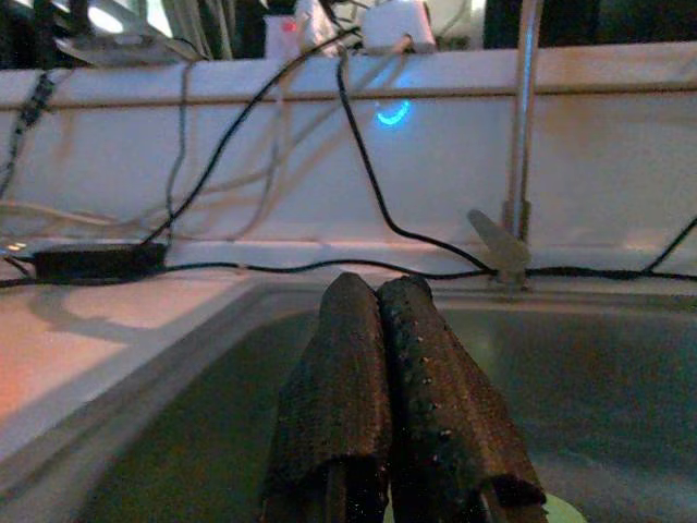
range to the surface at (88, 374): 0.271 m
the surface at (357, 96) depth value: 0.461 m
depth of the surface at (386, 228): 0.501 m
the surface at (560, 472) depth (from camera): 0.411 m
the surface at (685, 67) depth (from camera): 0.410 m
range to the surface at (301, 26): 0.466 m
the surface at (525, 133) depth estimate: 0.409 m
